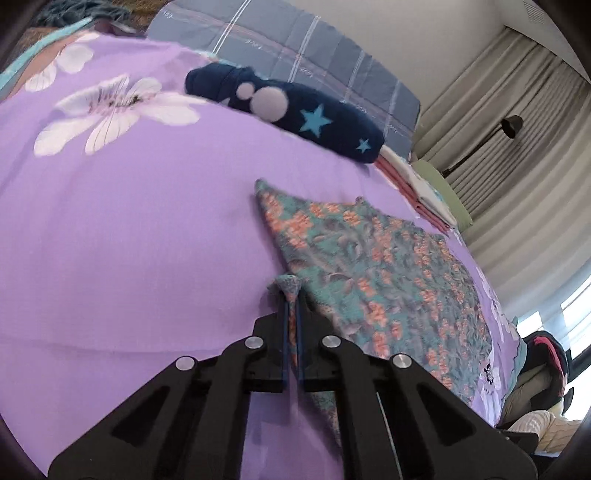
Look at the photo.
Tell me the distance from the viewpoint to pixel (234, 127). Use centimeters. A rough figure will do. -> 25 cm
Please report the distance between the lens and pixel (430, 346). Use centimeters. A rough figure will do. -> 18 cm
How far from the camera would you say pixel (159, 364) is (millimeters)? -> 79 mm
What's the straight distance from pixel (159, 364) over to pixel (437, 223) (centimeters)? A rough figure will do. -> 59 cm
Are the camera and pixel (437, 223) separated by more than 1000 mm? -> No
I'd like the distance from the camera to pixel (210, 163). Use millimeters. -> 181 mm
